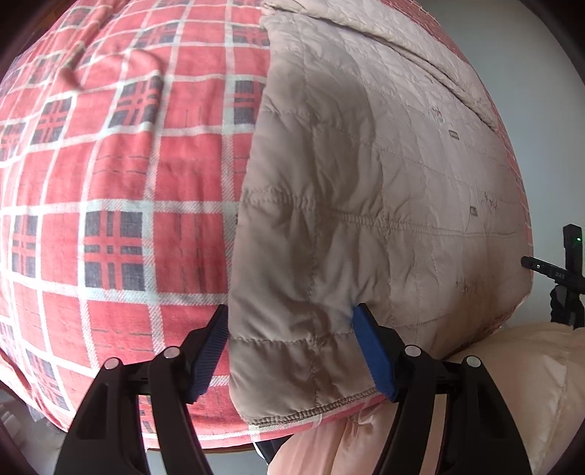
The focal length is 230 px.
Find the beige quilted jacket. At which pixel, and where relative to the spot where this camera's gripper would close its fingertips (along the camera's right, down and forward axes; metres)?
(366,175), offset (0.046, -0.081, -0.001)

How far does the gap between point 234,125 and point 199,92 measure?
4.2 centimetres

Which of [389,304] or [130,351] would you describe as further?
[389,304]

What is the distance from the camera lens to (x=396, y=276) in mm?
131

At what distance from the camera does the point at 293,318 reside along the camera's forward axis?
102 mm

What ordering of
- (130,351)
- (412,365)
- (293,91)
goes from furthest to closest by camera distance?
(293,91), (130,351), (412,365)

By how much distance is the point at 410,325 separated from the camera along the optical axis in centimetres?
13.2

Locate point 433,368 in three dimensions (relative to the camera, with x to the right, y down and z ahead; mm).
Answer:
(50, 42, 60)

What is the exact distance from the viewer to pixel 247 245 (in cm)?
10.0

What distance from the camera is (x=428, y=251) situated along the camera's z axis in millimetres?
146

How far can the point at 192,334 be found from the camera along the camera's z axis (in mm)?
82

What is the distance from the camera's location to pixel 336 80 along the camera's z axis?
0.132 metres

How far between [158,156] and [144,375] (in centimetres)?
11.4

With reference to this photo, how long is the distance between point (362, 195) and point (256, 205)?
2.56 inches

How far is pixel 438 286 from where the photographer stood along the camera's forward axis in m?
0.145

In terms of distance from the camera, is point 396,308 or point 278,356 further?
point 396,308

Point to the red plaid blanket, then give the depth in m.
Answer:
(110, 183), 0.094 m

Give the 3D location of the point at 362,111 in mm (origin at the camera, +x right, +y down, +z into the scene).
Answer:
(52, -102, 137)

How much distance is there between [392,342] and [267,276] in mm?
62
